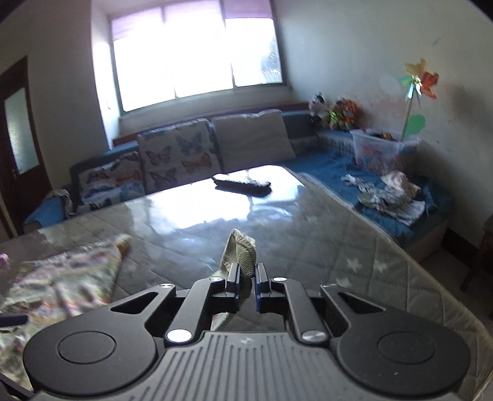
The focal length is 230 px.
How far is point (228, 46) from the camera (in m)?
2.248
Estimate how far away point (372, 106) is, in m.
1.406
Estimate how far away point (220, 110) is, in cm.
240.4
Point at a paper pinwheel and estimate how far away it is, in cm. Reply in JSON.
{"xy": [419, 80], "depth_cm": 80.0}
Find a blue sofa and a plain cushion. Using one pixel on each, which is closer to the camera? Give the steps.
Blue sofa: pixel (323, 166), depth ≈ 152.2 cm
Plain cushion: pixel (251, 138), depth ≈ 178.5 cm
Comparison: 152.2 < 178.5
Closer to the camera: blue sofa
